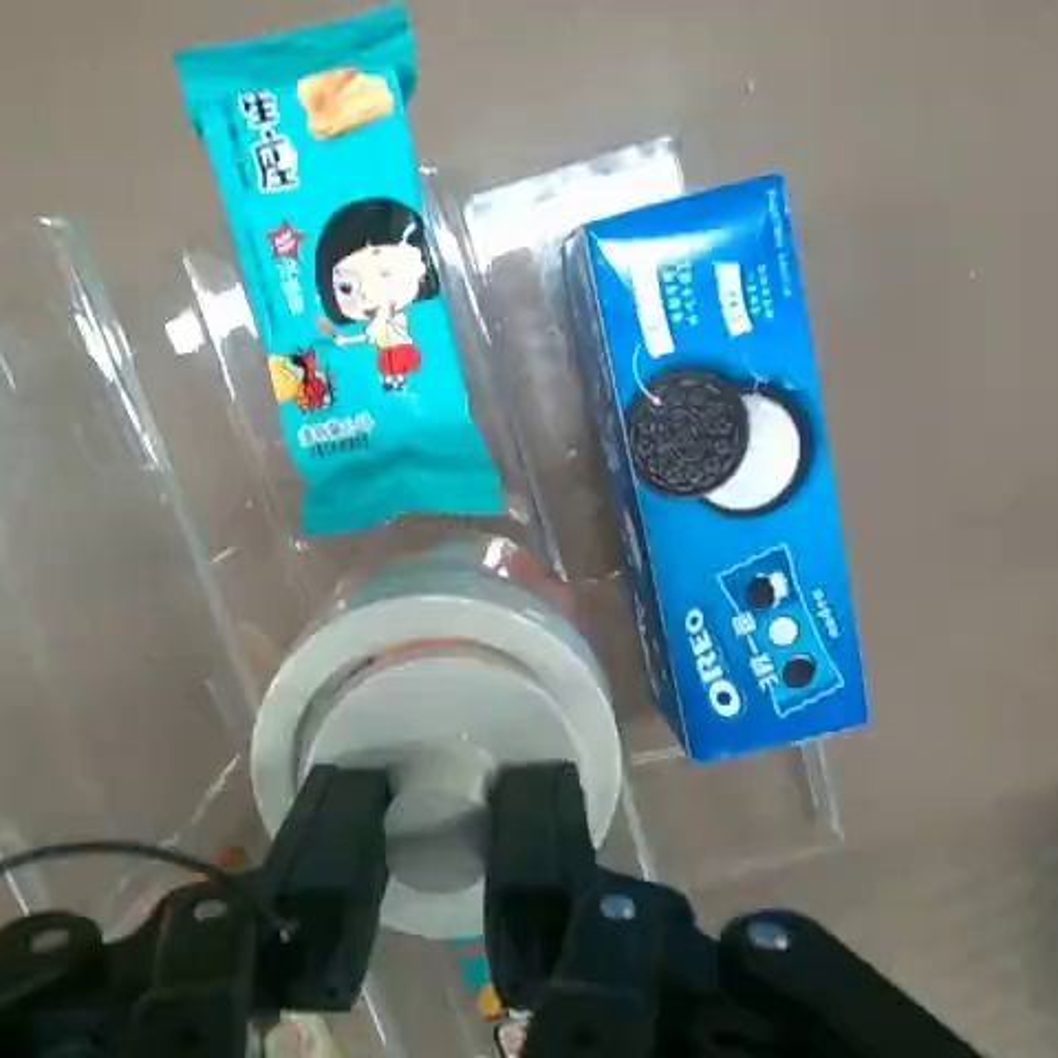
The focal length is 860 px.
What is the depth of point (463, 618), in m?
0.17
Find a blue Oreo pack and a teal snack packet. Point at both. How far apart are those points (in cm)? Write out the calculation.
Blue Oreo pack: at (684, 287), depth ≈ 24.9 cm
Teal snack packet: at (298, 115), depth ≈ 19.9 cm
Offset in the image plane ≈ 10.4 cm
Depth offset = 24.9 - 19.9 = 5.0 cm
Straight-line distance = sqrt(offset in the image plane^2 + depth offset^2) = sqrt(10.4^2 + 5.0^2) = 11.5 cm
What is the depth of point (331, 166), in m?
0.20
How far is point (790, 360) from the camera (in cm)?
25.4
